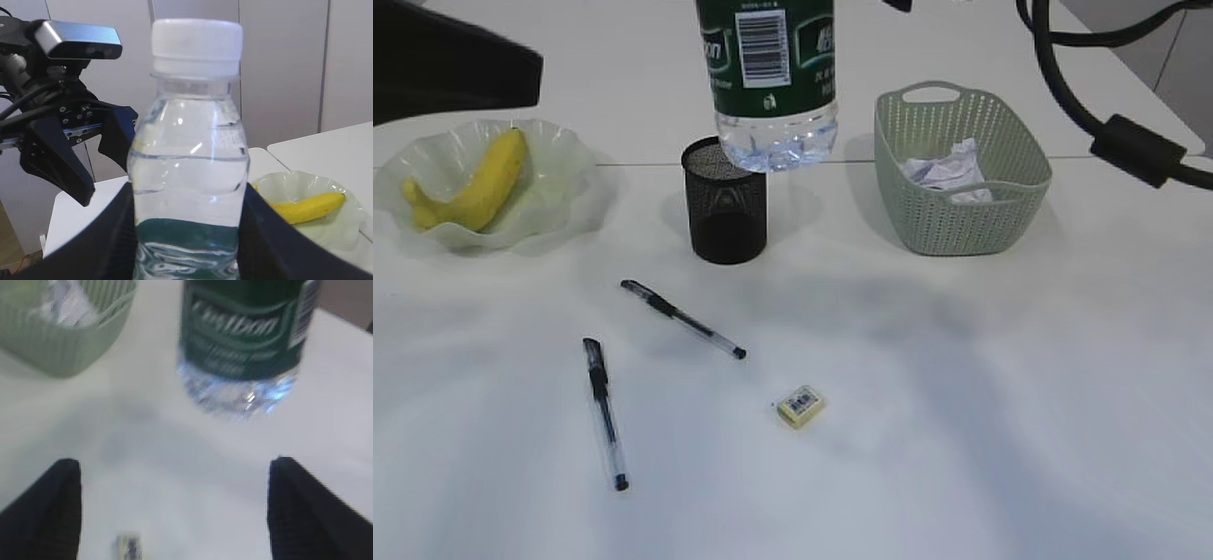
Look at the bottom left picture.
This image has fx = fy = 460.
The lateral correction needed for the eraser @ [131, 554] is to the left.
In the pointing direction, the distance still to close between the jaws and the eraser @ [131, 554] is 23.2 cm.
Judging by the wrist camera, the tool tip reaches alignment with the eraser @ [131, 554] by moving down.
